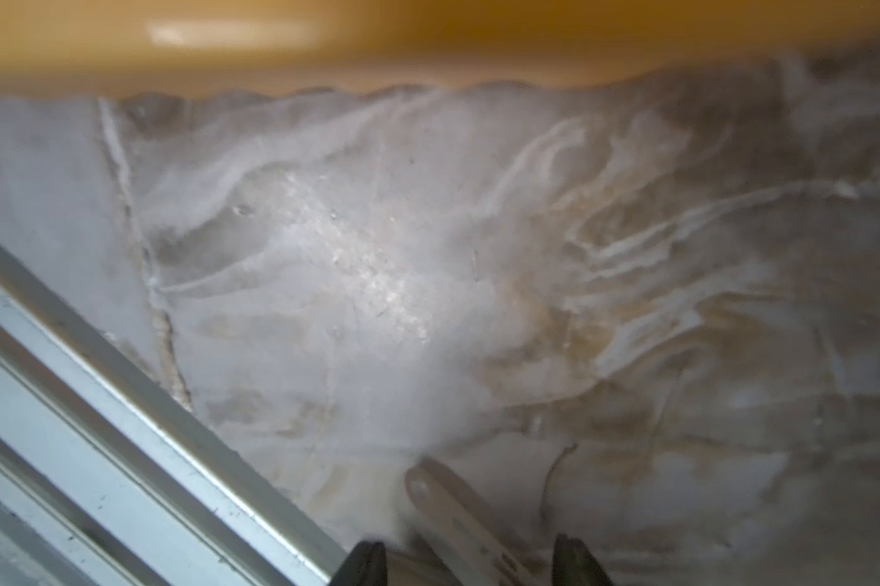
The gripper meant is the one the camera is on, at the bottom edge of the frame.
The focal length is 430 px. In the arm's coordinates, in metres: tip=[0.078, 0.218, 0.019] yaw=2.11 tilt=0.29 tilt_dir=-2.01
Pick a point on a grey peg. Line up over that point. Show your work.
Grey peg: pixel (443, 501)
Going straight down, the gripper lands at: (474, 563)
Offset right in the image ≈ -0.008 m
Offset up in the image ≈ 0.010 m
Image right, in the arm's axes = (cos(yaw), sin(yaw)) = (cos(2.11), sin(2.11)) = (-0.513, 0.858)
Image up, in the arm's axes = (-sin(yaw), cos(yaw)) = (-0.858, -0.513)
Move = offset right × image right + offset up × image up = -0.008 × (-0.513, 0.858) + 0.010 × (-0.858, -0.513) = (-0.004, -0.012) m
New position = tip + move = (0.078, 0.218) + (-0.004, -0.012) = (0.074, 0.206) m
Distance to move = √((-0.004)² + (-0.012)²) = 0.013 m
Lined up already (within 0.02 m)? 0.013 < 0.02, so yes
